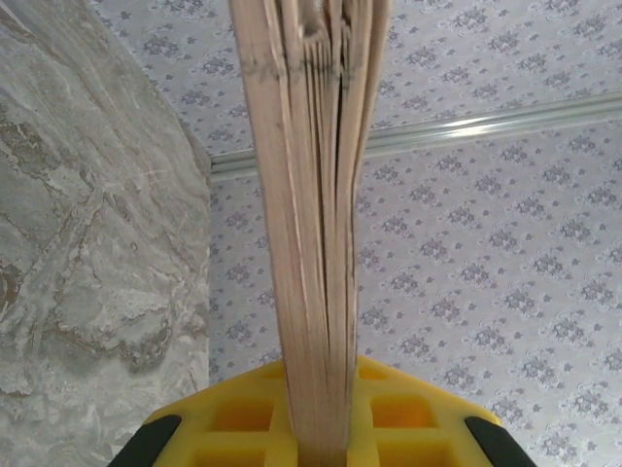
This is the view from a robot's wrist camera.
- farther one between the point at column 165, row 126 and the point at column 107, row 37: the point at column 165, row 126
